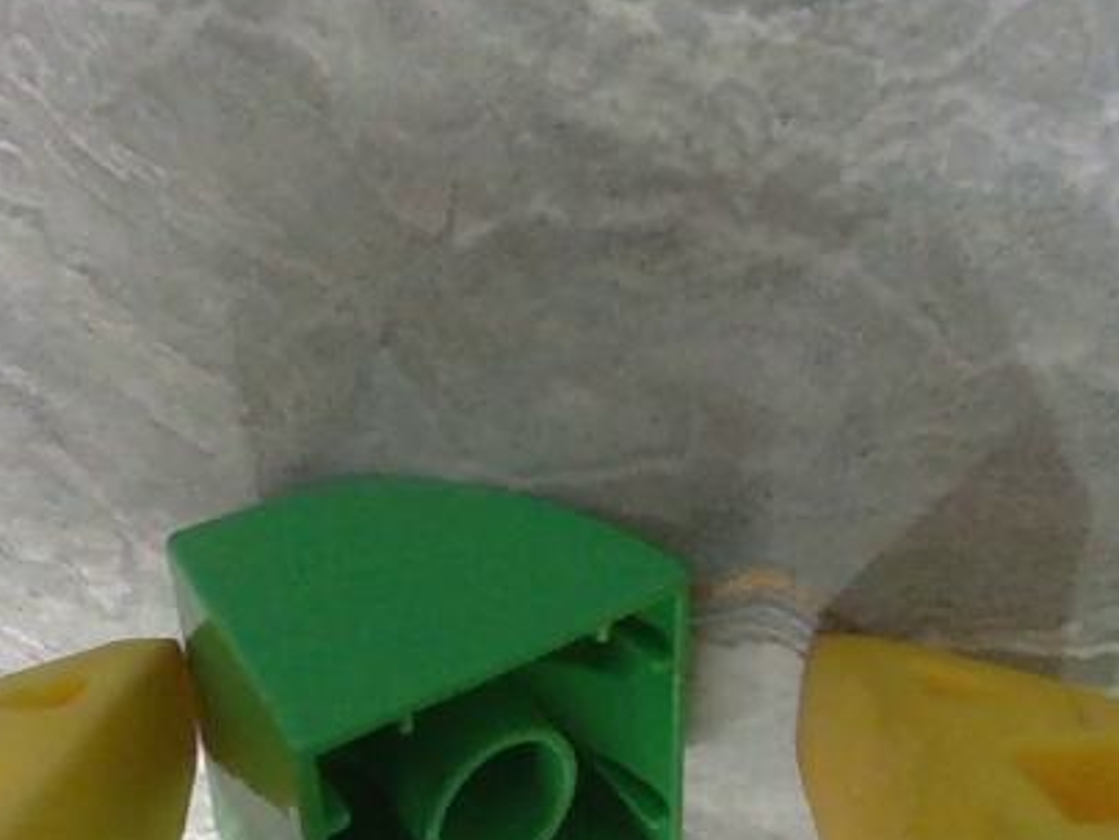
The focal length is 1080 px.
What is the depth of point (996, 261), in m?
0.076
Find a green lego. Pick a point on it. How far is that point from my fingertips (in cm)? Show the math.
Where the fingertips would meet: pixel (502, 686), depth ≈ 9.3 cm
Green lego: pixel (440, 664), depth ≈ 7.3 cm
Ahead = object depth − fingertip depth = 7.3 − 9.3 = -2.0 cm
Right of the fingertips ≈ -0.4 cm
Down from the fingertips ≈ -0.9 cm
Distance = √(ahead² + right² + down²) = √((-2.0)² + (-0.4)² + (-0.9)²) = 2.2 cm
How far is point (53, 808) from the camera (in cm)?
6.6
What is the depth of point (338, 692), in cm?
7.1
